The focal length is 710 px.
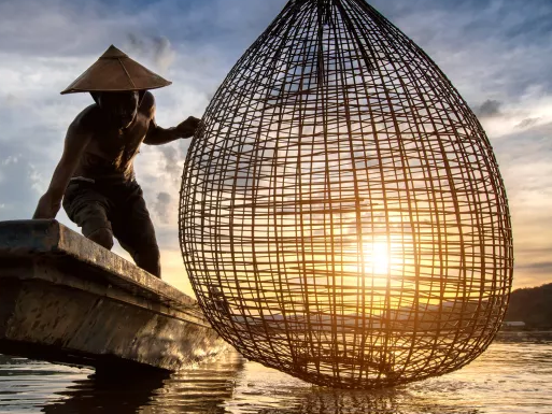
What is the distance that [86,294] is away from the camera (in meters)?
2.89

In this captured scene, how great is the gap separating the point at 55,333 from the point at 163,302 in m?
1.28

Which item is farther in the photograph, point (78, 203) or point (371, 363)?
point (78, 203)

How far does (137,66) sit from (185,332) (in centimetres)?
192

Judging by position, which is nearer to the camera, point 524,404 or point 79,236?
point 79,236

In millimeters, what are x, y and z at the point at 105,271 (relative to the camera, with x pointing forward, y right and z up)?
(2740, -659, -250)

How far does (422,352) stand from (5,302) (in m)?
2.08

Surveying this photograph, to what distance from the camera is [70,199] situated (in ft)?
15.6

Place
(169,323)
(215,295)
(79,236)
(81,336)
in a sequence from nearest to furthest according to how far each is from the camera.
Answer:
(79,236), (81,336), (215,295), (169,323)

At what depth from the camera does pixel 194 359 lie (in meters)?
5.60

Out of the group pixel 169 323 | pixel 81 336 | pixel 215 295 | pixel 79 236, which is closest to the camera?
pixel 79 236

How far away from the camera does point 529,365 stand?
5950mm

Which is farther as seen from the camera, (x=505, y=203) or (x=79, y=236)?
(x=505, y=203)

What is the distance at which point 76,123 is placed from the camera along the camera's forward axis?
164 inches

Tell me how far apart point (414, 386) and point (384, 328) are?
1277mm

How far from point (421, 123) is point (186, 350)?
8.79ft

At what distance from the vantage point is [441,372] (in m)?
3.76

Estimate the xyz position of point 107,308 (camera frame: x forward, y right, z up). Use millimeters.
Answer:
(3212, -768, -460)

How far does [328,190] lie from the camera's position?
10.6ft

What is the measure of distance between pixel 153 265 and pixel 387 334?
93.2 inches

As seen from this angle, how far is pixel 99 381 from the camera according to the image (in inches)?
175

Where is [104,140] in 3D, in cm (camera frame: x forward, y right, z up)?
(456, -110, 43)

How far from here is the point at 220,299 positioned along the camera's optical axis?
376 centimetres
